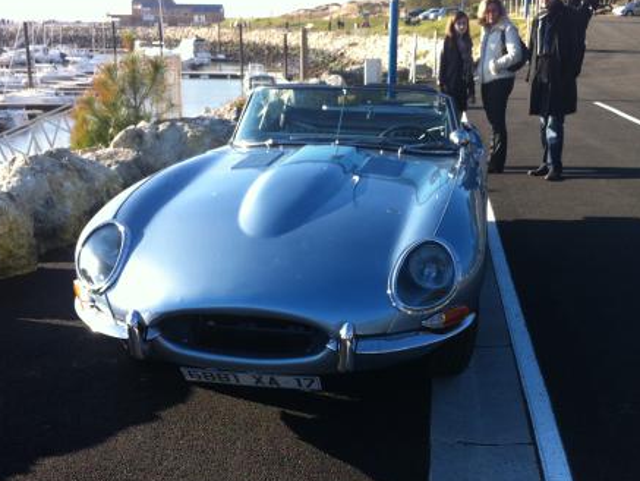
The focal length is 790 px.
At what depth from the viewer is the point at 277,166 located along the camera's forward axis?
14.0 ft

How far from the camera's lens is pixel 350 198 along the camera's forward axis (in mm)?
3842

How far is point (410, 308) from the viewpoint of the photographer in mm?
3187

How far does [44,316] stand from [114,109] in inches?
499

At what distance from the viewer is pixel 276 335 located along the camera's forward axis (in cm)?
321

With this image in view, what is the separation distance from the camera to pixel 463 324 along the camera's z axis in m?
3.38

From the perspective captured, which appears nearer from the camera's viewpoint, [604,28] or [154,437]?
[154,437]

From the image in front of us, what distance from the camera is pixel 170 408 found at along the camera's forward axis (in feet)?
11.9

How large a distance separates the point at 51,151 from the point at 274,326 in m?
4.61

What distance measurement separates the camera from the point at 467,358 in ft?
12.2

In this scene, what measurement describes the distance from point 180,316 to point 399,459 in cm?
106

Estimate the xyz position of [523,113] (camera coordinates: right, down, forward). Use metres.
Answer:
(3.72, -2.31, 14.44)

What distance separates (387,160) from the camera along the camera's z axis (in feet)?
14.8

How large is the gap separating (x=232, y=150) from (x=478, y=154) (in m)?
1.55

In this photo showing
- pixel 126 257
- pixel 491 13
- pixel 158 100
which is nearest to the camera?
pixel 126 257

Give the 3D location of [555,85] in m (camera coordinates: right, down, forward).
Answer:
(2.36, -1.54, 7.89)

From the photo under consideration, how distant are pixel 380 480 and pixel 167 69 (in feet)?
54.3

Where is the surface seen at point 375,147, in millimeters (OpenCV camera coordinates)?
(336, -557, 4773)

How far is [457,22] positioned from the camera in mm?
8507

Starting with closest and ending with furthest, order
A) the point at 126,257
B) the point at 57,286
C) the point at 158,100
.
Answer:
the point at 126,257, the point at 57,286, the point at 158,100

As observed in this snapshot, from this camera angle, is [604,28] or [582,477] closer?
[582,477]

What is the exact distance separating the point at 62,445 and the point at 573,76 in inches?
248

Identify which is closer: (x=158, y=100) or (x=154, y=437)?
(x=154, y=437)
